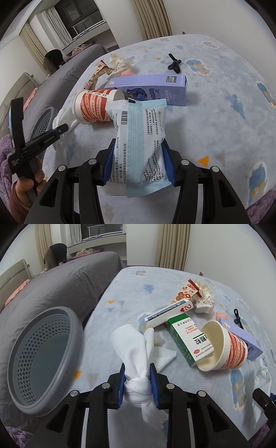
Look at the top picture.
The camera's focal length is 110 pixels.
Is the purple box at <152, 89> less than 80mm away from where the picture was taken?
No.
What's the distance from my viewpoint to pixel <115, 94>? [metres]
Looks like 0.161m.
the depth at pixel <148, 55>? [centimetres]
Roughly 33.0cm from the viewpoint.
